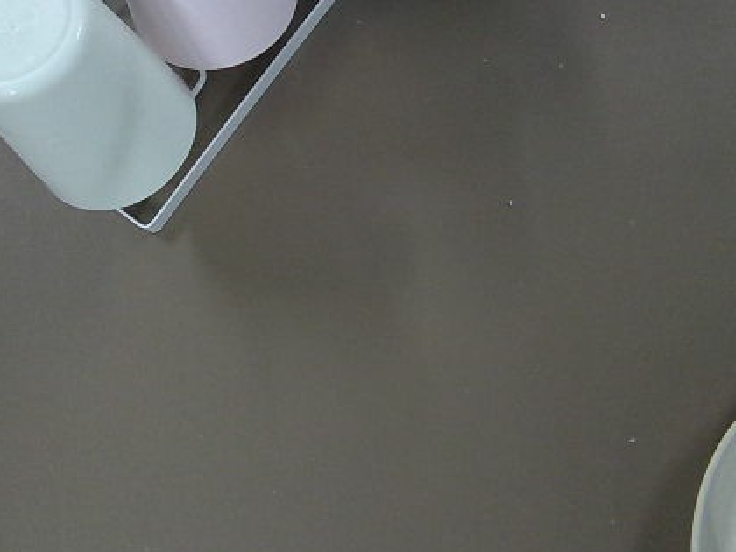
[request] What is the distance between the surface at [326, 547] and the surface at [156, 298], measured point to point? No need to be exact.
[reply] 15 centimeters.
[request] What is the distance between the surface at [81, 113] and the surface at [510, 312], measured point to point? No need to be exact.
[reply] 23 centimeters.
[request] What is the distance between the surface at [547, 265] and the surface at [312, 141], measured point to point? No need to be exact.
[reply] 14 centimeters.
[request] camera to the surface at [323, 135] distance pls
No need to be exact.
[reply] 43 centimeters.
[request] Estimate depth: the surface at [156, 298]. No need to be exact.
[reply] 42 centimeters.
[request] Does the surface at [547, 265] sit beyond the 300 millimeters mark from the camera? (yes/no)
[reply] Yes.
